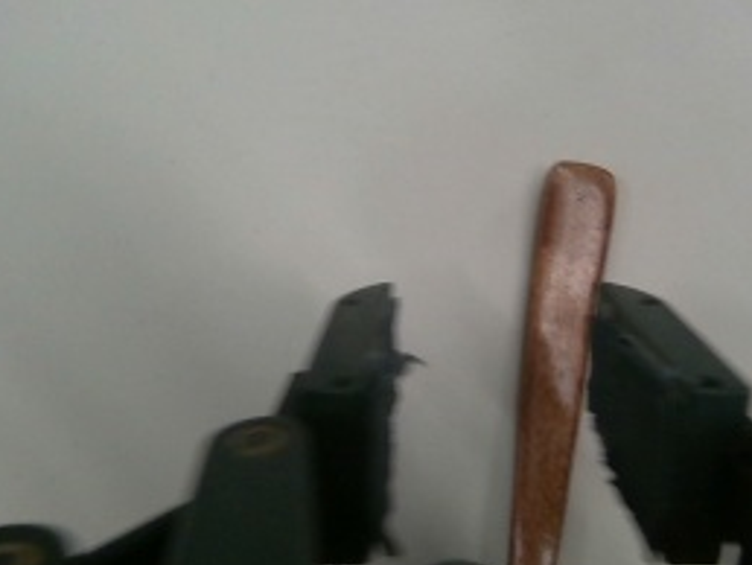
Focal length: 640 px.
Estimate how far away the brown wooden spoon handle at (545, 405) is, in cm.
13.4
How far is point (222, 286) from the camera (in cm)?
14.9
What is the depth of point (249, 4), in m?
0.159
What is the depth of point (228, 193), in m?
0.152
